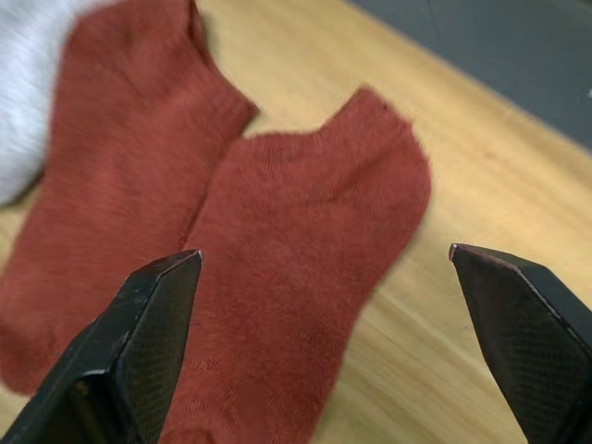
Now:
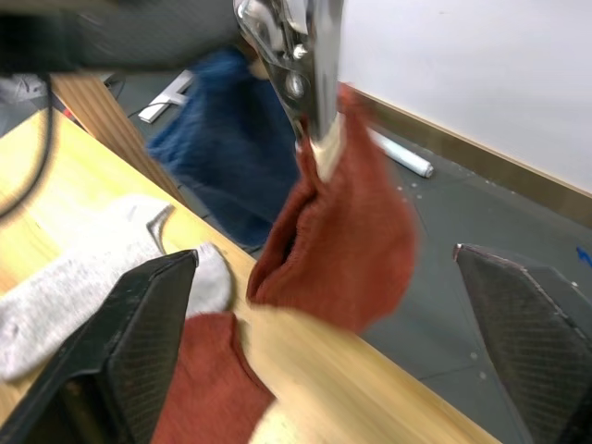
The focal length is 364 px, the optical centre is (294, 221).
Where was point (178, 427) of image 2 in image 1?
[128, 165]
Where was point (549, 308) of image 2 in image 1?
on the gripper
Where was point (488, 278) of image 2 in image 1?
on the gripper
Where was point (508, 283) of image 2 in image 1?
on the gripper
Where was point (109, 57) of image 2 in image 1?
moved
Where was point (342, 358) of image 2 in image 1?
[357, 72]
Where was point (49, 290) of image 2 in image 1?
out of view
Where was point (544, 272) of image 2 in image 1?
on the gripper
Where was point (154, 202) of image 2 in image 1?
out of view
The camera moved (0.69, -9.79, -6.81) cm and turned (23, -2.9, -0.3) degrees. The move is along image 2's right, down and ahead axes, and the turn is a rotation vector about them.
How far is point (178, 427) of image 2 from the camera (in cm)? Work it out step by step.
In image 1: (128, 165)
Lens distortion: small
Without the rotation = (128, 165) rotated by (-23, 2.9, 0.3) degrees = (147, 312)
Shift in y = 312 − 427 = -115 px
Pixels from centre = 312 − 221 = 91 px
Depth = (focal length × move down − pixels from centre × move ahead) / shift = (364 × (-9.79) − 91 × (-6.81)) / (-115) = (-3563.56 − (-619.71)) / (-115) = -2943.85 / (-115) = 25.6 cm
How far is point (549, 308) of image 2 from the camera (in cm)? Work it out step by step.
In image 1: it moves with the camera, so can't triangulate
Depth by eye ≈ 6.7 cm
